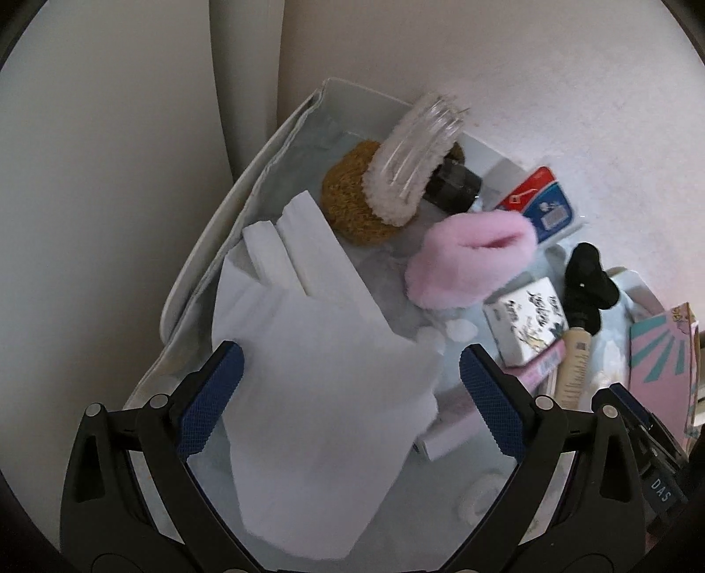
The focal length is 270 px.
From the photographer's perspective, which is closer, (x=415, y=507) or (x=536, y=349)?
(x=415, y=507)

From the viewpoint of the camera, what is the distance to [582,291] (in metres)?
0.176

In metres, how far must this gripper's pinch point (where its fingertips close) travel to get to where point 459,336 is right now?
0.071

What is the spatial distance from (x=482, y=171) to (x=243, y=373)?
22.5cm

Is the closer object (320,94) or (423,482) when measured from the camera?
(423,482)

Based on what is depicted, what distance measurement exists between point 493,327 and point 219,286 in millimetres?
163

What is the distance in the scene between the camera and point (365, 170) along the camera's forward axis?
0.469 feet

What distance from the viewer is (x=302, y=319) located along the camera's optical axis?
4.42 inches

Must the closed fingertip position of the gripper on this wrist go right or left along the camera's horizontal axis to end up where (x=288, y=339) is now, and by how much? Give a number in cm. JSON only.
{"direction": "left", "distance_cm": 2.6}

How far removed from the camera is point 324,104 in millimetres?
180

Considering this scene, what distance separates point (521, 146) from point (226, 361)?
234 mm

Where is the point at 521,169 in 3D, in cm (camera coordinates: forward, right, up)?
(17.6, 13.9, 9.5)

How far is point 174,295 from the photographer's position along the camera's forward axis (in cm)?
9.6

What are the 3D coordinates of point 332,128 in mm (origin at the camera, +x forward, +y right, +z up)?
(192, -15, 126)

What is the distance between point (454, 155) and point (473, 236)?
0.293ft

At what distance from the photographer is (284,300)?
0.112m

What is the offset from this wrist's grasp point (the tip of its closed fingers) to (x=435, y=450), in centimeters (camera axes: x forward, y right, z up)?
(-0.9, 4.5, -5.3)

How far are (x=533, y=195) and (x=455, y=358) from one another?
13.3 cm

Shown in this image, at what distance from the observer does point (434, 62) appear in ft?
0.429

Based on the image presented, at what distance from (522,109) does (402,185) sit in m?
0.117

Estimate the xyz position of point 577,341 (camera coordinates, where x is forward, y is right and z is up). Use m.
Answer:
(0.161, 0.183, -0.045)

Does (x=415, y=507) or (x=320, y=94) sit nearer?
(x=415, y=507)

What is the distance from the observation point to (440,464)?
126 mm

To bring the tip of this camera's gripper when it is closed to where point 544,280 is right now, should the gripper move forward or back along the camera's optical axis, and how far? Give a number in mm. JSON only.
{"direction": "forward", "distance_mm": 44}

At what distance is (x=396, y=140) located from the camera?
0.141 metres
